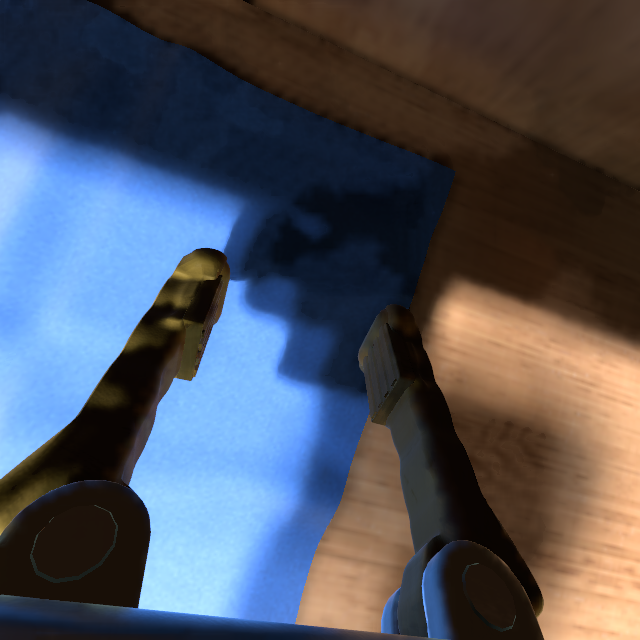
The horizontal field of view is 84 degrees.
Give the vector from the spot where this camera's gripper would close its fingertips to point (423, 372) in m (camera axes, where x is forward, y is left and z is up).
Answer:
(-0.021, -0.041, -0.019)

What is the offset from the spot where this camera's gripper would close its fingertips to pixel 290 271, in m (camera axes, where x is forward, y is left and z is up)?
(0.043, 0.007, 0.022)

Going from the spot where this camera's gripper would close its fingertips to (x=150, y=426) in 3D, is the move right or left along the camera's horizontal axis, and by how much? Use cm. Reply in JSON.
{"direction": "left", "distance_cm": 3.0}

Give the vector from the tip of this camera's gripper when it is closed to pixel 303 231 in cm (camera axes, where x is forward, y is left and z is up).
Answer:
(4.6, 0.1, 4.3)

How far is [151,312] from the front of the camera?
93 millimetres

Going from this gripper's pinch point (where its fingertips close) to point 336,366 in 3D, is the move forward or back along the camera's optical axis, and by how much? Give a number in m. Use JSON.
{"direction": "forward", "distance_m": 0.046}

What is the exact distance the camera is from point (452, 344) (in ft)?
0.657

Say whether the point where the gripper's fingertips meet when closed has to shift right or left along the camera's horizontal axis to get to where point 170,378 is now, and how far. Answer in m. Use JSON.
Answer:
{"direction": "left", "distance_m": 0.031}

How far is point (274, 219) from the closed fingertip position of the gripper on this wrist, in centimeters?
6.6

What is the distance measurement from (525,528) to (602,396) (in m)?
0.093

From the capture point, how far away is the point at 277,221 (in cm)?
17.9

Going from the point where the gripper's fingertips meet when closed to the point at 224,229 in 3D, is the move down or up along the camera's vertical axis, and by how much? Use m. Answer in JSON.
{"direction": "up", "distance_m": 0.042}

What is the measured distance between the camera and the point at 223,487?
0.548 feet

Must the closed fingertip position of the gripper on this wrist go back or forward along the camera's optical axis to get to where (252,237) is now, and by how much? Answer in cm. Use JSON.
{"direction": "forward", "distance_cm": 4.0}

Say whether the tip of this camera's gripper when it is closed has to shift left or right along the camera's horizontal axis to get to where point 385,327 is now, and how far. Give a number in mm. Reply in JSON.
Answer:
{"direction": "right", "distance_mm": 32}

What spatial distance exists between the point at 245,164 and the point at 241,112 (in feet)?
0.085

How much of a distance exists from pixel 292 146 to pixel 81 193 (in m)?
0.101

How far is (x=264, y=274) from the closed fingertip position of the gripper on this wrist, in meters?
0.049

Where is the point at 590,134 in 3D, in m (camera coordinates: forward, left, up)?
(0.203, -0.155, 0.106)

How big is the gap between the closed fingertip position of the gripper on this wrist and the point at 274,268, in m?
0.050
